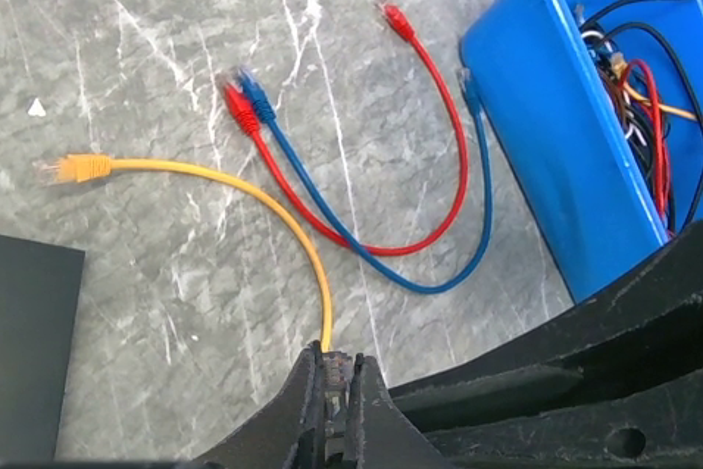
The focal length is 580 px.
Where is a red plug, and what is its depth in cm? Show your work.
Location: (394, 15)
Edge pixels: (380, 0), (412, 38)
Size in pixels = √((412 − 380)² + (38 − 0)²) = 50 px
Physical size ≈ 4.3 cm
Depth = focal length × physical size ÷ size in pixels = 580 × 4.3 ÷ 50 = 49.9 cm
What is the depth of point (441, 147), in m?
0.520
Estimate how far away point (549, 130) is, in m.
0.513
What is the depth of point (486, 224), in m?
0.538
